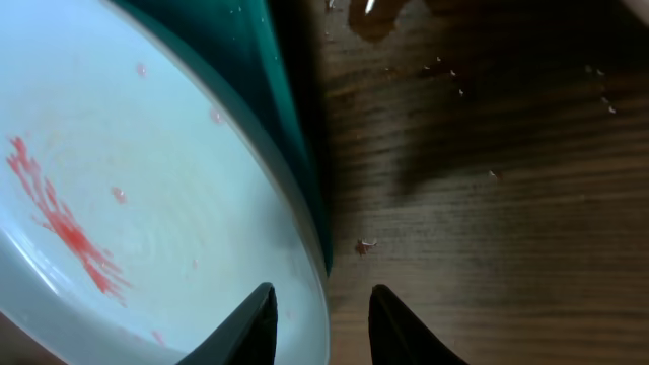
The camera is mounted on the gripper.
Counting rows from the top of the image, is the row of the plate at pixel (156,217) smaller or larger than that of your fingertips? Smaller.
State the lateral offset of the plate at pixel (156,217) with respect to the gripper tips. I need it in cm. Left 6.2 cm.
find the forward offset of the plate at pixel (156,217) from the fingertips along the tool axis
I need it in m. 0.034 m.
